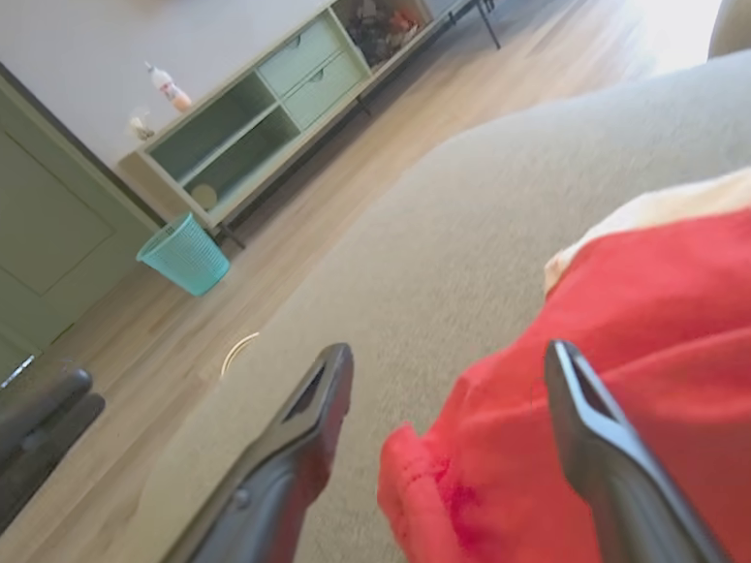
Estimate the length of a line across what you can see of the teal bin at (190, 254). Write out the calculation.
True size ≈ 22.2 cm
Endpoints: (166, 276), (210, 237)
Apparent size = √((210 - 166)² + (276 - 237)²) = 59 px
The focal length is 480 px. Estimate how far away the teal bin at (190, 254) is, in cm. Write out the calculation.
Depth = focal length × true size / apparent size = 480 × 22.2 / 59 = 180.6 cm
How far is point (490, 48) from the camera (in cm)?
212.3
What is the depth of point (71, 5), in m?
1.864
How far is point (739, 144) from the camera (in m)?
0.227
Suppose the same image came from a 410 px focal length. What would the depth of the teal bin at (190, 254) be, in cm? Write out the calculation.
Depth = focal length × true size / apparent size = 410 × 22.2 / 59 = 154.3 cm
